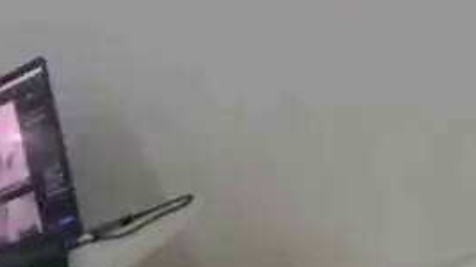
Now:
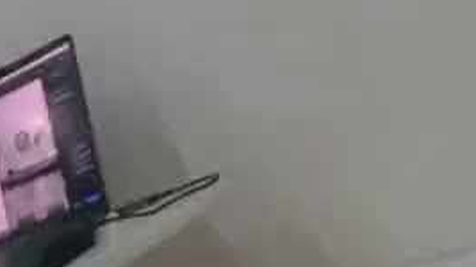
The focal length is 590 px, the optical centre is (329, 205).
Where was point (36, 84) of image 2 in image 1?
[8, 106]
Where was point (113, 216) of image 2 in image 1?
[86, 238]
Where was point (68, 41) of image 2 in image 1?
[41, 64]
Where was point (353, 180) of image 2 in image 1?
[327, 199]
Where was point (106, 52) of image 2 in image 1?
[79, 73]
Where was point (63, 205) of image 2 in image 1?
[36, 227]
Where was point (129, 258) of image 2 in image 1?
out of view
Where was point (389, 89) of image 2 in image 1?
[360, 110]
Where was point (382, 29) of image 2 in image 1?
[352, 51]
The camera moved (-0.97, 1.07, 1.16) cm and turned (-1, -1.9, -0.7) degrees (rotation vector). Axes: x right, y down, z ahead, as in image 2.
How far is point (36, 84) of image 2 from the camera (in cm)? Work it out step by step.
In image 1: (8, 106)
Lens distortion: small
Corrected for the turn = (8, 106) rotated by (1, 1.9, 0.7) degrees = (33, 93)
Parallax in y = 93 - 84 = 9 px, too small to triangulate
Depth: about 81.3 cm
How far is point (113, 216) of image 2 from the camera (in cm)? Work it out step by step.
In image 1: (86, 238)
Lens distortion: small
Corrected for the turn = (86, 238) rotated by (1, 1.9, 0.7) degrees = (108, 225)
Parallax in y = 225 - 216 = 9 px, too small to triangulate
Depth: about 75.0 cm
